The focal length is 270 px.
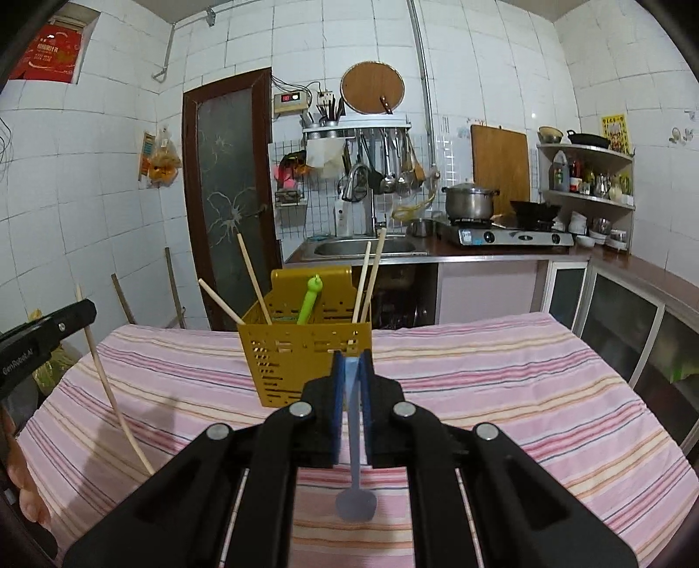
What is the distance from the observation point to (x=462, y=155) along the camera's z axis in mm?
1392

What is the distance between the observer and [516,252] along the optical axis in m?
1.03

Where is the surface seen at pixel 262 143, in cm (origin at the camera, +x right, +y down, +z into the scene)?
(-52.7, -86.2, 138.7)

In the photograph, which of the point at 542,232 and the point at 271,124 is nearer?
the point at 542,232

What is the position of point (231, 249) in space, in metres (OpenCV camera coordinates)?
(-0.786, -0.249, 1.640)

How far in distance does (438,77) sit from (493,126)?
463 mm

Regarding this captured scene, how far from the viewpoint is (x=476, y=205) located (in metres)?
1.10

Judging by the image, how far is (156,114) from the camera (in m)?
1.24

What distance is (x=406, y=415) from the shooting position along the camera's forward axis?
0.230 ft

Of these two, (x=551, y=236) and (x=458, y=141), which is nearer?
(x=551, y=236)

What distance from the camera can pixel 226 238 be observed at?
1614 mm

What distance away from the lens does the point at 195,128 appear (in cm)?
133.2

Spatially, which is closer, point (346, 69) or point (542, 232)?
point (542, 232)

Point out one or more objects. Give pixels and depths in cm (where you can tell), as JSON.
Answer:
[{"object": "pale blue spoon", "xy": [355, 503]}, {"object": "holder", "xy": [302, 354], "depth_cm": 29.2}]

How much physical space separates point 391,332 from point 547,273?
3.425 feet

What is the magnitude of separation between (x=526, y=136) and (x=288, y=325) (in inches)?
75.19

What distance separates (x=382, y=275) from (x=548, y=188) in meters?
1.42

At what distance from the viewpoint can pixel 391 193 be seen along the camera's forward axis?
142.8 centimetres
